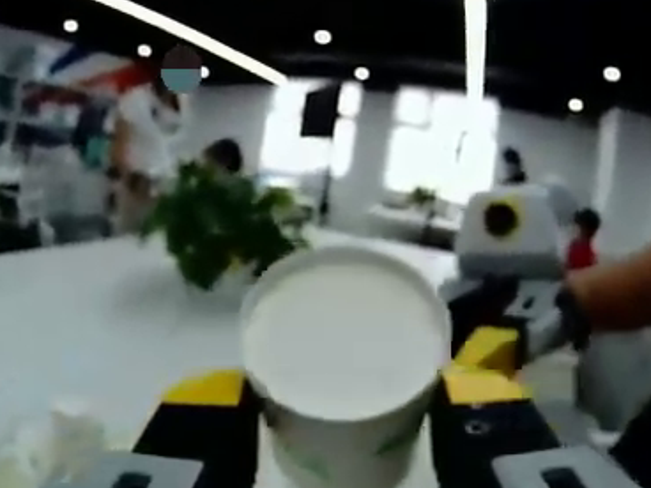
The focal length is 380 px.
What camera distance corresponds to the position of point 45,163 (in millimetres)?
2102

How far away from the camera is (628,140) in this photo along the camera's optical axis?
3.632 meters

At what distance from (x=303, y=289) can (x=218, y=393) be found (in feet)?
0.125

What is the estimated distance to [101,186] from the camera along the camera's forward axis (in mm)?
2549

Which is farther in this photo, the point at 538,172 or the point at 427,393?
the point at 538,172

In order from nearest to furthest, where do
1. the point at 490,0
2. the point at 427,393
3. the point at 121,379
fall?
the point at 427,393 → the point at 121,379 → the point at 490,0

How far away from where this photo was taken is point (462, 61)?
13.770 ft

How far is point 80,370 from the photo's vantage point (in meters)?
0.476

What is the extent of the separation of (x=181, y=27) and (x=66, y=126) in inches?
82.59

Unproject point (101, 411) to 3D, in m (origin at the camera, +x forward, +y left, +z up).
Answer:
(0.410, 0.302, -0.233)

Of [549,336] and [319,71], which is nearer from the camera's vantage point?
[549,336]

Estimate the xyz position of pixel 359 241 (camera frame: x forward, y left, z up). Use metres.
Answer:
(1.874, -0.172, 0.012)

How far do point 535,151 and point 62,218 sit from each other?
216.47 inches

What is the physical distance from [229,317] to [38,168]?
230.3cm

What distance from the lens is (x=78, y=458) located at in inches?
11.57

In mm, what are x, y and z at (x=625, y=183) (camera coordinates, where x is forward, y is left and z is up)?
(3724, -3901, 696)

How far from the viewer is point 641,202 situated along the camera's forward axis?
11.573ft

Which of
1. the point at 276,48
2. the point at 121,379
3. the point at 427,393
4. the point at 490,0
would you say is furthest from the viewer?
the point at 276,48

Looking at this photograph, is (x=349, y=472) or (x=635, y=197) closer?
(x=349, y=472)

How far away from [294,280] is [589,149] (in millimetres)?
5740

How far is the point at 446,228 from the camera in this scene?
3151 millimetres

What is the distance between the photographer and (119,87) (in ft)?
15.228

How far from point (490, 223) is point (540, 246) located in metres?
0.038
